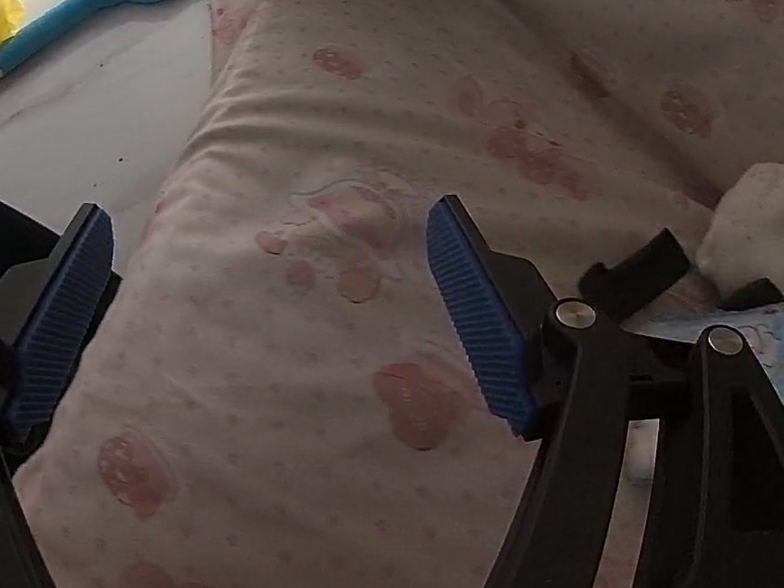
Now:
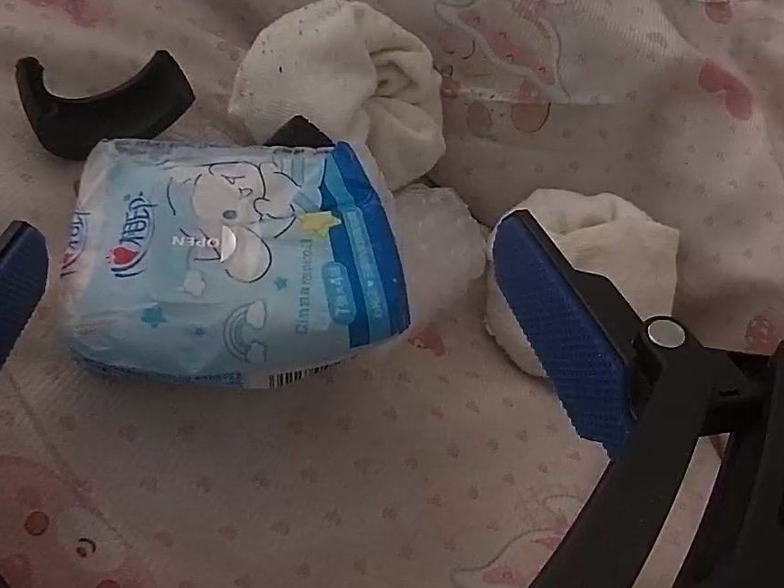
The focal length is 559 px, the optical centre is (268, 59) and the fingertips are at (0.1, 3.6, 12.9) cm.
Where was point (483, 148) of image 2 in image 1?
out of view
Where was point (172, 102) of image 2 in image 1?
[673, 273]
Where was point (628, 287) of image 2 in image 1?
out of view
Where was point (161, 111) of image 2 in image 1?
[665, 280]
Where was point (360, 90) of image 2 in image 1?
out of view
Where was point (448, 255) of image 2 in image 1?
out of view
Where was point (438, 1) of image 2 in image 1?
out of view
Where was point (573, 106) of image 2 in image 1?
out of view
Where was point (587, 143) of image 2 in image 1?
out of view
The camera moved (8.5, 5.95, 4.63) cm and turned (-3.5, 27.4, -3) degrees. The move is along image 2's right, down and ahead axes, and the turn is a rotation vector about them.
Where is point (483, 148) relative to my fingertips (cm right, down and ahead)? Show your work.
Same point in image 1: out of view, so can't triangulate
Depth ≈ 18.7 cm
Right of the camera ≈ 7.7 cm
Down from the camera ≈ 3.2 cm
Offset = (right, down, depth) - fingertips = (7.7, 3.2, 18.7) - (0.1, 3.6, 12.9) = (7.6, -0.4, 5.8) cm
Between the fingers? no
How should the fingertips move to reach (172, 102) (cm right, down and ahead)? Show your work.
Same point in image 1: (673, 273)
Lens distortion: too large to triangulate
Depth ≈ 16.0 cm
Right of the camera = (x - centre x) * depth / focal length = (172 - 268) * 16.0 / 559 = -2.7 cm
Down from the camera = (y - centre y) * depth / focal length = (102 - 59) * 16.0 / 559 = 1.2 cm
Offset = (right, down, depth) - fingertips = (-2.7, 1.2, 16.0) - (0.1, 3.6, 12.9) = (-2.8, -2.4, 3.1) cm
Between the fingers? no
